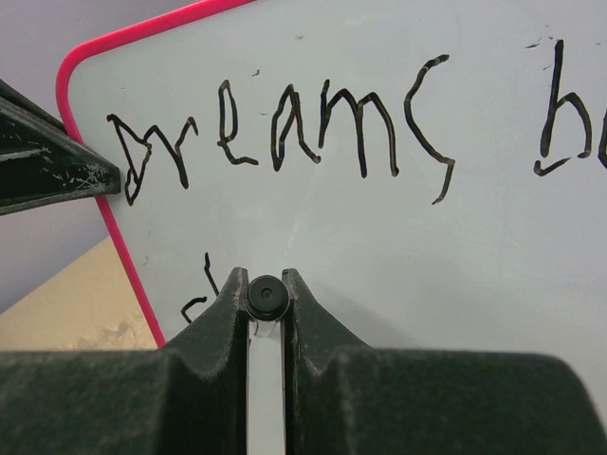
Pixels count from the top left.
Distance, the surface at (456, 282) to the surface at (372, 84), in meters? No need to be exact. 0.09 meters or so.
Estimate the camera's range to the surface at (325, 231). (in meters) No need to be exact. Maybe 0.19 meters.
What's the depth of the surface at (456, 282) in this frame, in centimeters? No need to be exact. The surface at (456, 282) sits about 19 centimeters away.
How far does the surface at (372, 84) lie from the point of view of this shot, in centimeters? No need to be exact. 17 centimeters, roughly.
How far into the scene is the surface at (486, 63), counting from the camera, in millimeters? The surface at (486, 63) sits about 157 millimeters away.
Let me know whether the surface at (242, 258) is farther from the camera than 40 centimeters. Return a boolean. false
